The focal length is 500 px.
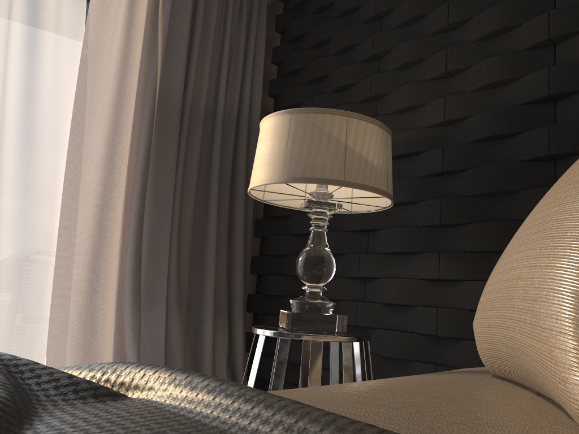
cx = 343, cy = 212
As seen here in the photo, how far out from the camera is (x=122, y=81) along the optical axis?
7.29ft

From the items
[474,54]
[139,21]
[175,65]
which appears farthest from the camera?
[175,65]

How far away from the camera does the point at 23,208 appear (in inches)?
76.1

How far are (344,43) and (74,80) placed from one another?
3.95 ft

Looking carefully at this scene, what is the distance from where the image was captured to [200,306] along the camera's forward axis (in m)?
2.39

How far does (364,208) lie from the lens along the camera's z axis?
1764 millimetres

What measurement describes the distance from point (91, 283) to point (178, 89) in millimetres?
992

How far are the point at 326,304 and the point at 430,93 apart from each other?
0.99 metres

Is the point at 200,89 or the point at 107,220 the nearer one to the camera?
the point at 107,220

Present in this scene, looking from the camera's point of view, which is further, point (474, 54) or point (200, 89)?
point (200, 89)

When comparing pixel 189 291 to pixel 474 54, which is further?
pixel 189 291

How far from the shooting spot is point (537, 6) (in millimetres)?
1723

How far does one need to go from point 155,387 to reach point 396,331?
1627mm

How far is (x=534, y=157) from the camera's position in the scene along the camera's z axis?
1610mm

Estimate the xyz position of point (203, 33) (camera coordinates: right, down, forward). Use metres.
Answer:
(-0.75, -0.95, 2.64)

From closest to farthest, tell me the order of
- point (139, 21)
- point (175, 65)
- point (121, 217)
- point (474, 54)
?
point (474, 54), point (121, 217), point (139, 21), point (175, 65)

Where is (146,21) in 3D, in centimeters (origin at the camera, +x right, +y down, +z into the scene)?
(-95, -92, 240)

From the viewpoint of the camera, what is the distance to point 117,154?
7.07 feet

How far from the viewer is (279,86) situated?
9.05 feet

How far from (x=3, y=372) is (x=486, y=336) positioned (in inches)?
18.5

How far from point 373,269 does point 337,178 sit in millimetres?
740

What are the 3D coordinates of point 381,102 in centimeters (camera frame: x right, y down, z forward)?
(17, -48, 220)

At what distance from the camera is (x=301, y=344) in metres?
2.26
